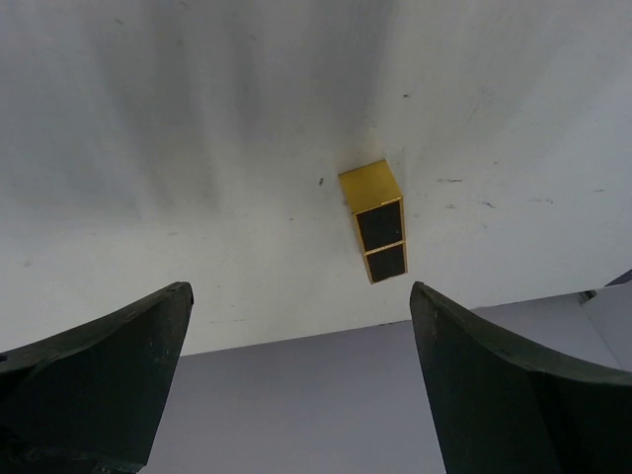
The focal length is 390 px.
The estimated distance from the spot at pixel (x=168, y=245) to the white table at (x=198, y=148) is 65 millimeters.
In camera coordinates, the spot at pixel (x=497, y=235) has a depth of 259 millimeters.
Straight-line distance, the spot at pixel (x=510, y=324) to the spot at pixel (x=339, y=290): 281 millimeters.
